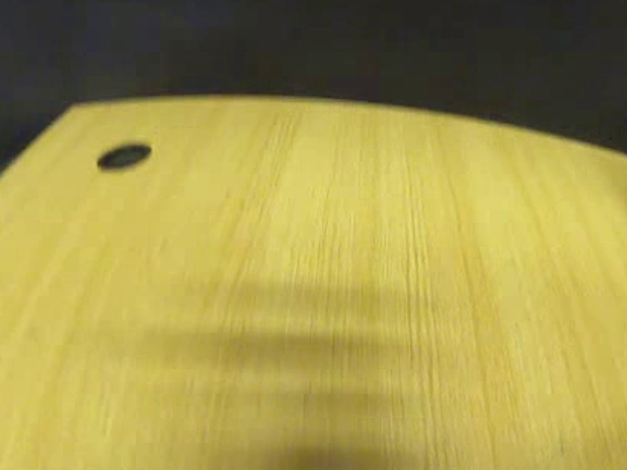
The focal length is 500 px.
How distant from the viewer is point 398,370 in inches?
11.36

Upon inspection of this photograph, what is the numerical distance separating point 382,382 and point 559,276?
0.189 metres

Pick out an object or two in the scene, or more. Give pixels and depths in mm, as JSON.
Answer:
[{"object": "wooden desktop", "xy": [139, 342], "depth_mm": 307}]

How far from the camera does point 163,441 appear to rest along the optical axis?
25.1 cm

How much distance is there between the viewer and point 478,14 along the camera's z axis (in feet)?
1.254

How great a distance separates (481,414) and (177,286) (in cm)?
23.3

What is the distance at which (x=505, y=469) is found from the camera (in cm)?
23.0

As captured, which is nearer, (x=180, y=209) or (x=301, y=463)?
(x=301, y=463)

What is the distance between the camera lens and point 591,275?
36.6 centimetres

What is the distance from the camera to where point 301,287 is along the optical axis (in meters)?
0.345

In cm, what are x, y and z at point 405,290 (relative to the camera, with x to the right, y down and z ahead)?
(6.5, 4.5, 34.3)

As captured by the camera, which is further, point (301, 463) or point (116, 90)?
point (116, 90)

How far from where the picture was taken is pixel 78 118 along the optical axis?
1.739 ft

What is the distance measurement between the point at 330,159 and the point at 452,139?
0.135 metres

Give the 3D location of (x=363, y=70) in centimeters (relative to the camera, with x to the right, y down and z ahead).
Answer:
(3.9, -18.8, 46.3)

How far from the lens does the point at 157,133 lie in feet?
1.665

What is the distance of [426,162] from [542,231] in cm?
13.8

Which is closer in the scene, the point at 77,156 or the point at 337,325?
the point at 337,325
